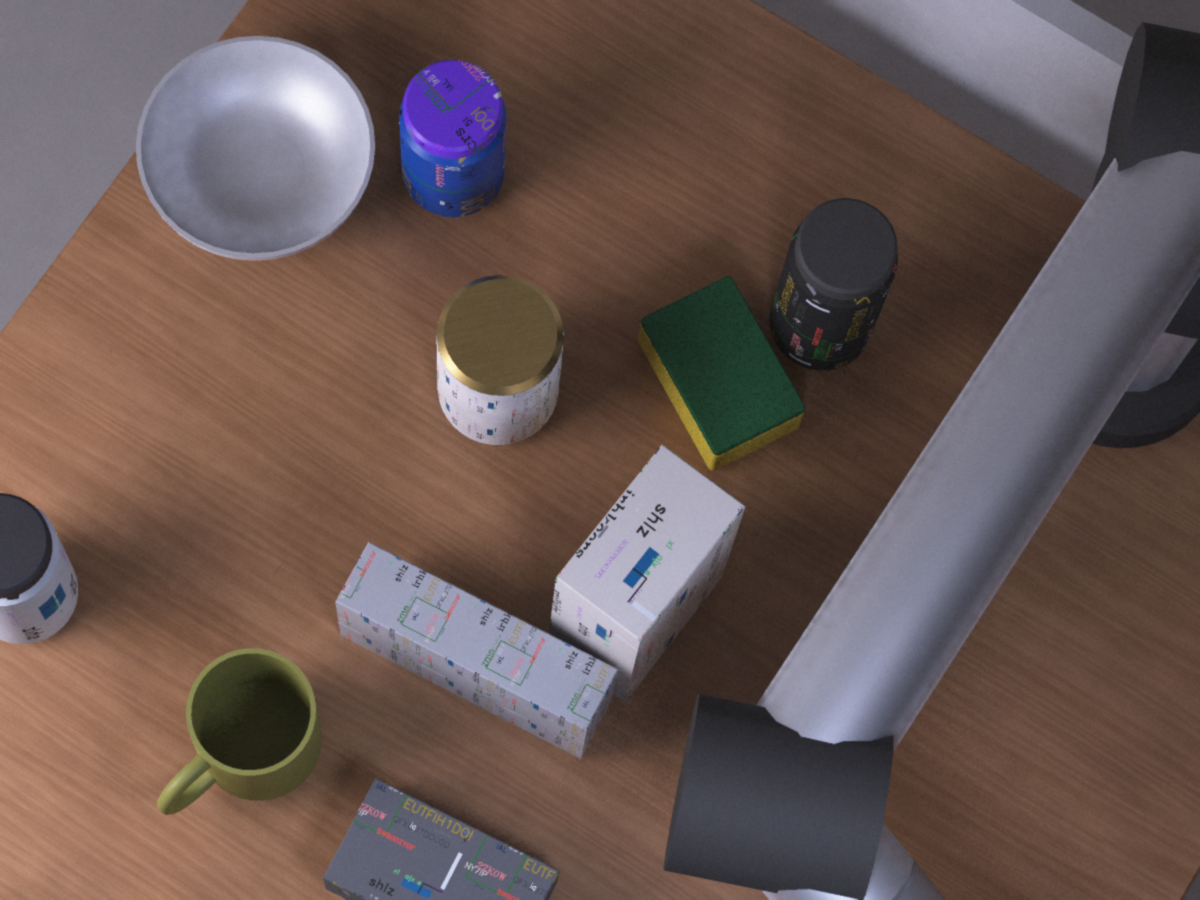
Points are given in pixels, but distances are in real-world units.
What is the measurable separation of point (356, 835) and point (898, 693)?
0.35 m

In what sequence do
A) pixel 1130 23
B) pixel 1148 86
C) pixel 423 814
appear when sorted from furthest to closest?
pixel 1130 23 → pixel 423 814 → pixel 1148 86

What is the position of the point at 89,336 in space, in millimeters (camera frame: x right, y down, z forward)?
(-314, -70, 1926)

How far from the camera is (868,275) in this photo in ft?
5.92

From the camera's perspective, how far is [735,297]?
1909 millimetres

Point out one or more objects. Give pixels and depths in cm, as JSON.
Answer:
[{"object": "can", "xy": [499, 359], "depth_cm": 181.8}, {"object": "jar", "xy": [453, 138], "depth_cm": 185.4}]

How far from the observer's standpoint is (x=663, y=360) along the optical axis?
1897mm

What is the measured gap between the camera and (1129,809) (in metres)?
1.87

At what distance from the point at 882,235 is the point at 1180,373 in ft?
0.75

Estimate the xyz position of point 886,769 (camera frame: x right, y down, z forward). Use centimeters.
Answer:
(14.8, 16.5, 162.2)

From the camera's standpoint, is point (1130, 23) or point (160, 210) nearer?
point (160, 210)

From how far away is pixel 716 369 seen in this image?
1.90 meters

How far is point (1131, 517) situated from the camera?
1.92m

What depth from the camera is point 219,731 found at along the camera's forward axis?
73.08 inches

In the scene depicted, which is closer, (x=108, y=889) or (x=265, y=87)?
(x=108, y=889)

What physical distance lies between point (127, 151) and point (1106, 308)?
1300 millimetres

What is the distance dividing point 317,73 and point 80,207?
0.85 m

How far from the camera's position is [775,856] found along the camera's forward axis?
1.62m
